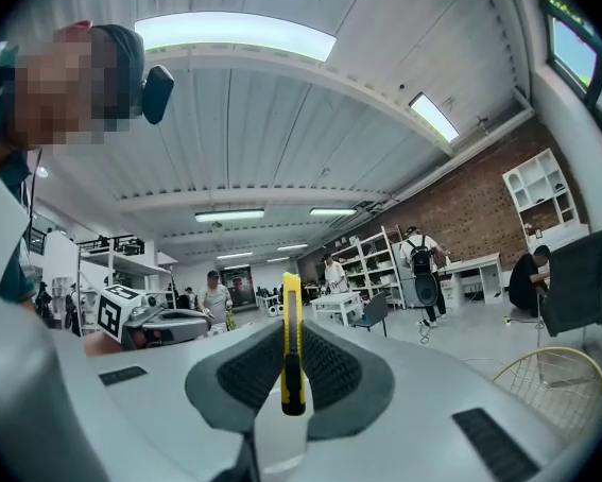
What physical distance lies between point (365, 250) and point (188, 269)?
7.06 metres

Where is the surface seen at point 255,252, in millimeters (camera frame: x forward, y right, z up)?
(6072, -1766, -436)

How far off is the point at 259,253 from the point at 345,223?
343.9 centimetres

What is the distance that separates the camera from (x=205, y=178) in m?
2.29

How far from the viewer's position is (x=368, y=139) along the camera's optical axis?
2240 mm

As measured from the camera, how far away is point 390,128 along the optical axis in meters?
2.04

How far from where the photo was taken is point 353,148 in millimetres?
2393

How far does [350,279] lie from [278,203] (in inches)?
143.25

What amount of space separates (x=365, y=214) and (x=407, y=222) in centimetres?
126.4

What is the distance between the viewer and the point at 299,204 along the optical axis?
13.006ft

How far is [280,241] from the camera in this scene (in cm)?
637.4

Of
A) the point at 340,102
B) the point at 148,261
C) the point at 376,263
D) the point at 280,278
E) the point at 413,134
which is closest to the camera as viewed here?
the point at 340,102

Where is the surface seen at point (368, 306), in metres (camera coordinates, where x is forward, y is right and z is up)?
(2.107, 0.965, -0.918)

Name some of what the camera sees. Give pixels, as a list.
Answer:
- knife (290, 346)

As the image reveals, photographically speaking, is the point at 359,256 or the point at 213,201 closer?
the point at 213,201

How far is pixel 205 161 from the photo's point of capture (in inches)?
77.08

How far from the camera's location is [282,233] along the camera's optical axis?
5.61 meters

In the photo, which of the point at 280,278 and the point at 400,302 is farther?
the point at 280,278
